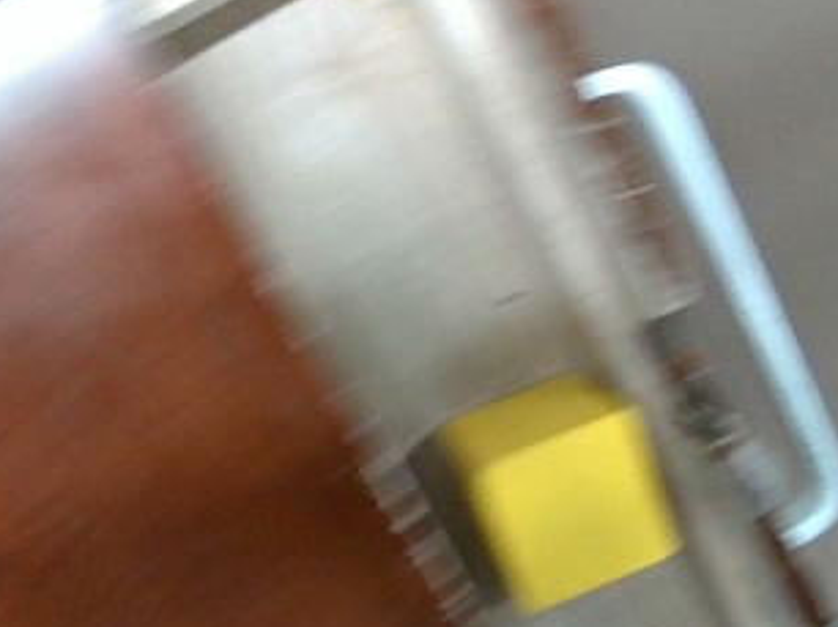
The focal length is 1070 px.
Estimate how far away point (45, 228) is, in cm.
24.4
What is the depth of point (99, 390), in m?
0.25
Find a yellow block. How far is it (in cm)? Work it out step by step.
Position in the image: (557, 475)
Edges: (526, 392), (602, 583)
Apparent span = √((602 − 526)² + (583 − 392)²) = 206 px
Actual span ≈ 6.3 cm
Depth = focal length × actual span / apparent span = 1070 × 6.3 / 206 = 32.7 cm
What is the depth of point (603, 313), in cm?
31.6
